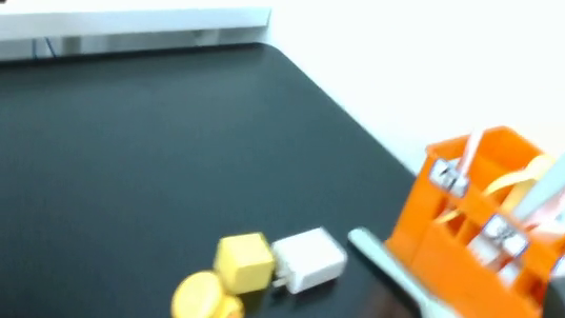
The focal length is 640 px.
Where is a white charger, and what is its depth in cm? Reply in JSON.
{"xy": [309, 257], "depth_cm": 57.2}
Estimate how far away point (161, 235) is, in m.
0.578
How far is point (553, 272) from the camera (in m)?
0.516
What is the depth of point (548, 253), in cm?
51.6
